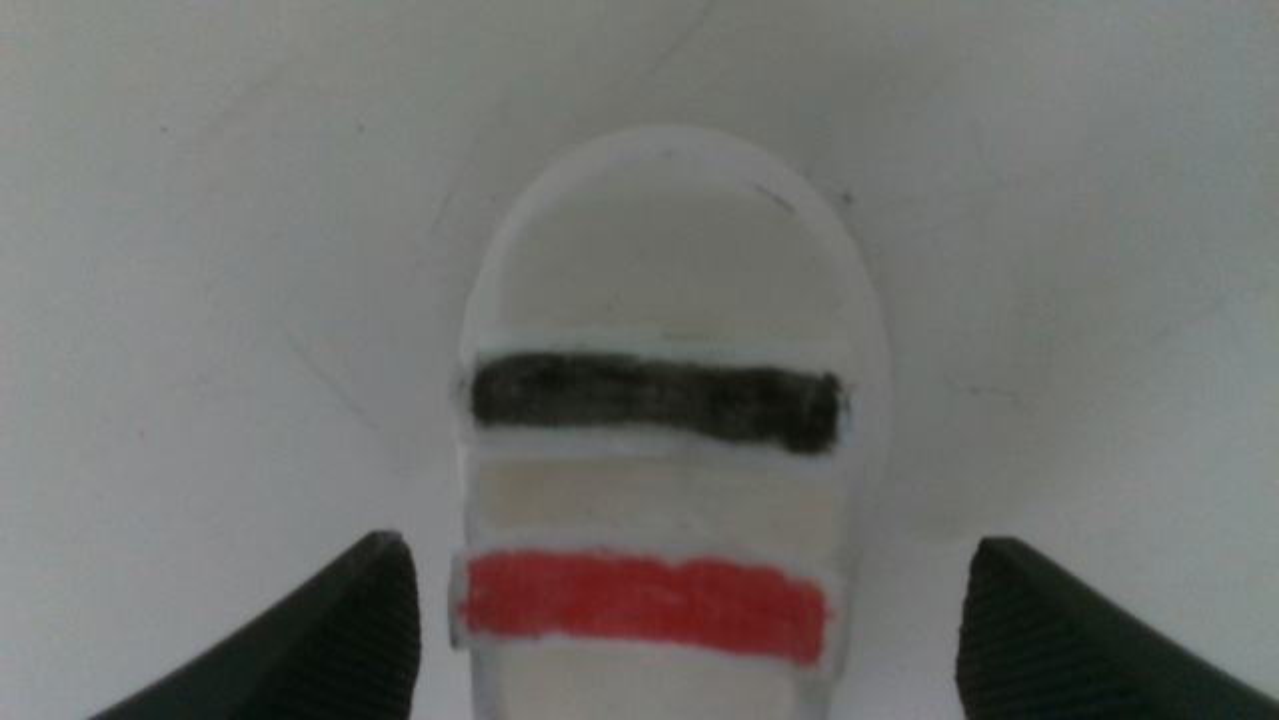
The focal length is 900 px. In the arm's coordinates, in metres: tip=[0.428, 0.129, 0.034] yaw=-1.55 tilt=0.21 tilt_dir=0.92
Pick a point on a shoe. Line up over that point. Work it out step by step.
Shoe: at (650, 471)
Where the gripper would land: (690, 599)
Offset right in the image ≈ -0.004 m
Offset up in the image ≈ 0.022 m
Image right, in the arm's axes = (cos(yaw), sin(yaw)) = (cos(-1.55), sin(-1.55)) = (0.021, -1.000)
Image up, in the arm's axes = (-sin(yaw), cos(yaw)) = (1.000, 0.021)
Move = offset right · image right + offset up · image up = -0.004 · (0.021, -1.000) + 0.022 · (1.000, 0.021) = (0.022, 0.004) m
Target = tip + move = (0.428, 0.129) + (0.022, 0.004) = (0.450, 0.133) m
Distance to move = √(0.022² + 0.004²) = 0.022 m
Already lined up (within 0.02 m)? 0.022 ≥ 0.02, so no
